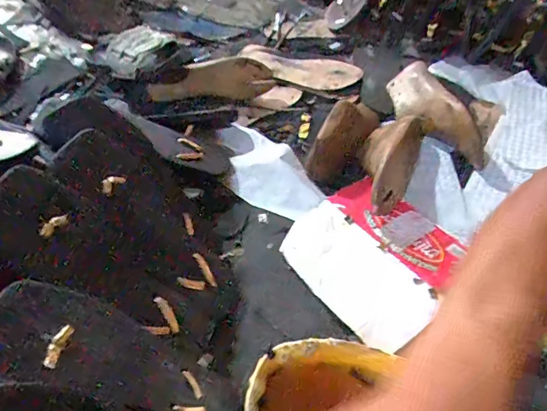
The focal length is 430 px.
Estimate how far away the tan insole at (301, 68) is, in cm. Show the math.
Opposite edges: (238, 54), (362, 78)
Physical span ≈ 25.6 cm
Apparent span = sqrt((362 - 238)^2 + (78 - 54)^2) = 126 px
Depth = focal length * physical span / apparent span = 430 * 25.6 / 126 = 87.4 cm
